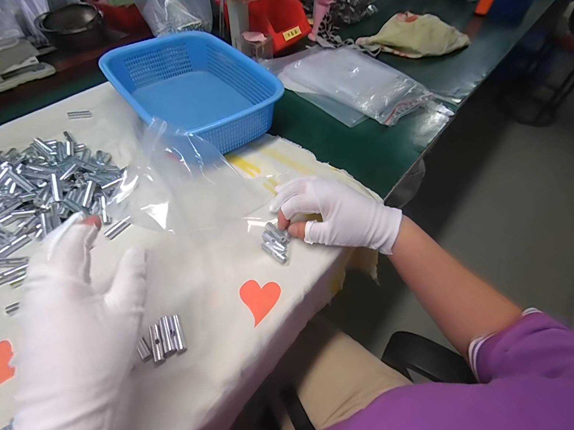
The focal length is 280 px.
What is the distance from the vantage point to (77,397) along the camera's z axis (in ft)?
0.520

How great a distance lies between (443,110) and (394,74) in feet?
0.386

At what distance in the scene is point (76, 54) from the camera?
59.4cm

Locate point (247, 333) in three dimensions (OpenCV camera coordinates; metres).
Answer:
(-0.039, 0.118, 0.277)

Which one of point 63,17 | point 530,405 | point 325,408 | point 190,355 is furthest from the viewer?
point 63,17

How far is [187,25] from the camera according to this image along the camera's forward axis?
1.880 ft

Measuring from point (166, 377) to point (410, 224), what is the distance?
295 mm

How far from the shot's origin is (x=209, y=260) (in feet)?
1.043

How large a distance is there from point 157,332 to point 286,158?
0.289 m

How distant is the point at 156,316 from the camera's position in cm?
28.2

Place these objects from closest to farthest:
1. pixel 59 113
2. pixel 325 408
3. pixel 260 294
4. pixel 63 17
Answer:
1. pixel 260 294
2. pixel 325 408
3. pixel 59 113
4. pixel 63 17

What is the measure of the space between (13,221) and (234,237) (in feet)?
0.905

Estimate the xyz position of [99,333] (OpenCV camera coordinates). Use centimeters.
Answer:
(-11.9, 7.5, 17.7)

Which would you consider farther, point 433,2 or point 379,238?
point 433,2

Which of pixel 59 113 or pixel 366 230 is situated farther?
pixel 59 113

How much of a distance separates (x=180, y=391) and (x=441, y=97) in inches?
24.47

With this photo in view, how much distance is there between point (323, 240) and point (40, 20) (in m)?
0.726

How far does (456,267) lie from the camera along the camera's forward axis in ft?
1.066

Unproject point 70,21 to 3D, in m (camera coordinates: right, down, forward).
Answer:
(-0.453, -0.407, 0.583)

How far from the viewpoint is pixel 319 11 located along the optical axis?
0.656 metres

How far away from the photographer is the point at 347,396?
1.350ft

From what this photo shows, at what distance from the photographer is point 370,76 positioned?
535 millimetres

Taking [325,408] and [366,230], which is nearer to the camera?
[366,230]
